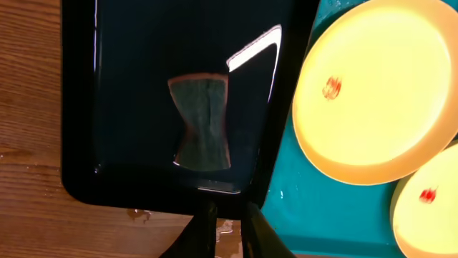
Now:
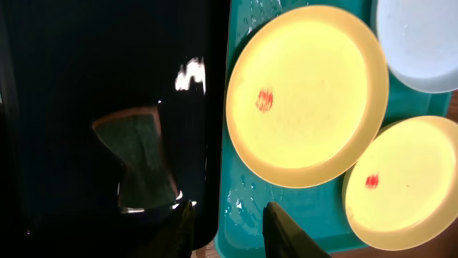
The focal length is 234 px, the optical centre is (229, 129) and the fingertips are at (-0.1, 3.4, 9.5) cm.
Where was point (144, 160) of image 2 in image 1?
[208, 124]
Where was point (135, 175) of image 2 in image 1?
[198, 136]
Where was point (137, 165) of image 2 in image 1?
[202, 127]
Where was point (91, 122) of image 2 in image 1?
[168, 78]
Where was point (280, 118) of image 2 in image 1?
[344, 110]
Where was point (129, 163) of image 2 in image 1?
[192, 124]
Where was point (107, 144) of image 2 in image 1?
[177, 102]
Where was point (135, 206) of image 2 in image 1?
[191, 166]
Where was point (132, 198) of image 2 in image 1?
[190, 157]
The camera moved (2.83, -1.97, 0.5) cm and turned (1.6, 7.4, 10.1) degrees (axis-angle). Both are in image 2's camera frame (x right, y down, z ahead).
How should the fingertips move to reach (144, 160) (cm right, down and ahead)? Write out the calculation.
Match in image 1: (208, 124)
Lens distortion: small
Without the rotation = (208, 124) rotated by (-1.6, -7.4, -10.1) degrees = (177, 137)
Disparity in x = 177 - 144 = 33 px
Pixels from centre = 177 - 229 = -52 px
Depth = (focal length · move right - pixels from centre · move ahead) / disparity = (234 · 2.83 - (-52) · 0.5) / 33 = (662.22 - (-26)) / 33 = 688.22 / 33 = 20.9 cm
Right of the camera = (x - centre x) · depth / focal length = (144 - 229) · 20.9 / 234 = -7.6 cm
Down from the camera = (y - centre y) · depth / focal length = (160 - 129) · 20.9 / 234 = 2.8 cm
Offset = (right, down, depth) - fingertips = (-7.6, 2.8, 20.9) - (-0.1, 3.4, 9.5) = (-7.5, -0.6, 11.4) cm
Between the fingers? no
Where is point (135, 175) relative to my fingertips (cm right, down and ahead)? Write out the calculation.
Match in image 1: (198, 136)
Lens distortion: small
Without the rotation = (198, 136) rotated by (-1.6, -7.4, -10.1) degrees = (169, 151)
Disparity in x = 169 - 135 = 34 px
Pixels from centre = 169 - 229 = -60 px
Depth = (focal length · move right - pixels from centre · move ahead) / disparity = (234 · 2.83 - (-60) · 0.5) / 34 = (662.22 - (-30)) / 34 = 692.22 / 34 = 20.4 cm
Right of the camera = (x - centre x) · depth / focal length = (135 - 229) · 20.4 / 234 = -8.2 cm
Down from the camera = (y - centre y) · depth / focal length = (175 - 129) · 20.4 / 234 = 4.0 cm
Offset = (right, down, depth) - fingertips = (-8.2, 4.0, 20.4) - (-0.1, 3.4, 9.5) = (-8.1, 0.6, 10.9) cm
Between the fingers? no
